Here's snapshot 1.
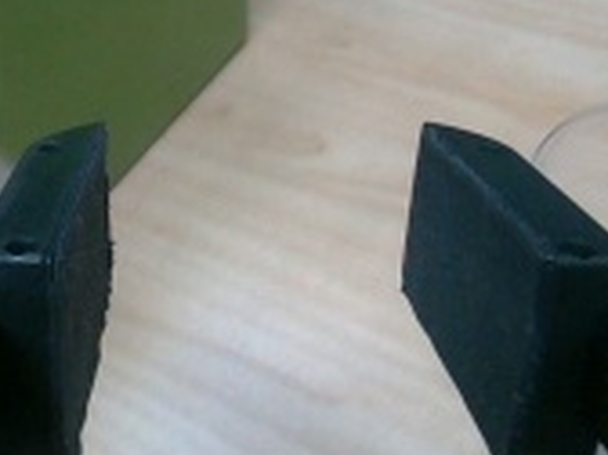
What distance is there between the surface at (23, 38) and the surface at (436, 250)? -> Best guess: 15.0 cm.
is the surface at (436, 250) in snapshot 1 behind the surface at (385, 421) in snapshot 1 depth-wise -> no
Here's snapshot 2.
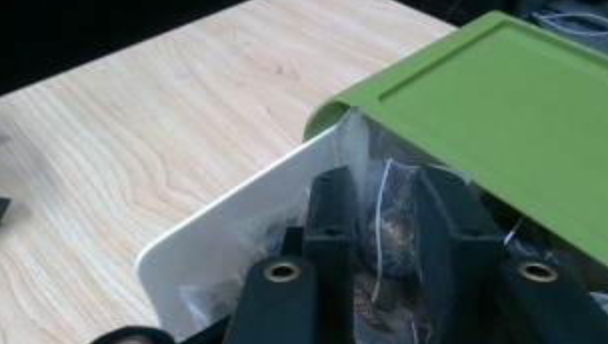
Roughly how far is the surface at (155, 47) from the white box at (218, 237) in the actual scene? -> Around 35.3 cm, point to point.
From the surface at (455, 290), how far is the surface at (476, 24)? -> The distance is about 18.7 cm.
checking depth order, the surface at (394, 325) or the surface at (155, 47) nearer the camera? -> The surface at (394, 325) is closest.
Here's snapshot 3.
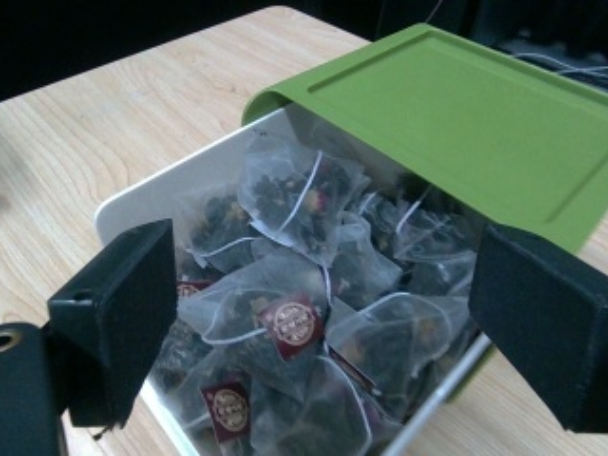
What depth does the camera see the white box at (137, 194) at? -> The white box at (137, 194) sits about 16.7 cm away.
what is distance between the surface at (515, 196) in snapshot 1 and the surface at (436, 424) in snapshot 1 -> 16.3 cm or so.
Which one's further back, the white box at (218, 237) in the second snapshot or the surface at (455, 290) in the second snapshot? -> The white box at (218, 237) in the second snapshot is deeper.
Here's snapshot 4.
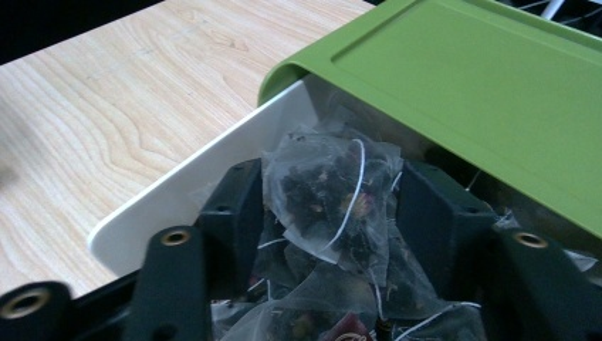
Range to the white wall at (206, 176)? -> 12.0 cm from the camera.
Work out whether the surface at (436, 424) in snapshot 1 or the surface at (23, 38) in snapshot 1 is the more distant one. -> The farther one is the surface at (436, 424) in snapshot 1.
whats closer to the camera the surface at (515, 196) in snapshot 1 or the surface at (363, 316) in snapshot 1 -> I'd say the surface at (515, 196) in snapshot 1.
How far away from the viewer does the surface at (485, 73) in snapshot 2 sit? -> I'd say 19.7 cm.
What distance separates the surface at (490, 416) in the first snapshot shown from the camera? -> Approximately 8.8 cm.
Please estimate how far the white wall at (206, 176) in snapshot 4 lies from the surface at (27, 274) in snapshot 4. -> approx 16.7 cm
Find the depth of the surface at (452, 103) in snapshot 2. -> Maybe 18.0 cm.
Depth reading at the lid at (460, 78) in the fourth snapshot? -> Estimated at 13.0 cm.
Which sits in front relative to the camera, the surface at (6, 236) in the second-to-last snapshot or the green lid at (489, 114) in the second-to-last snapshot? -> The green lid at (489, 114) in the second-to-last snapshot is closest.
